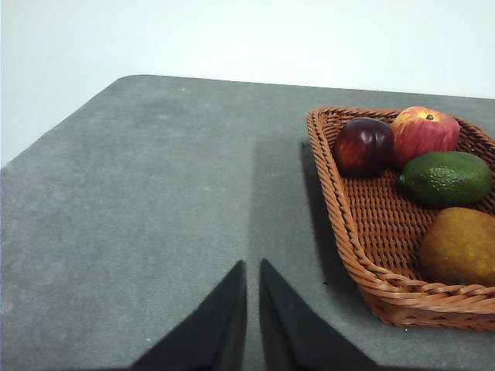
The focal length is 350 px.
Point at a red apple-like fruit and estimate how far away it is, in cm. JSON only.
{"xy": [421, 129], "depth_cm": 36.3}
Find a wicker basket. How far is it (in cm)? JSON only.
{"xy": [380, 227], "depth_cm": 32.0}
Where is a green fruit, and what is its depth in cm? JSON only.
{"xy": [441, 178], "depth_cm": 32.5}
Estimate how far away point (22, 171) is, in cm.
38.3
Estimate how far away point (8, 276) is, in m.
0.261
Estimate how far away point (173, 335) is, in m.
0.077
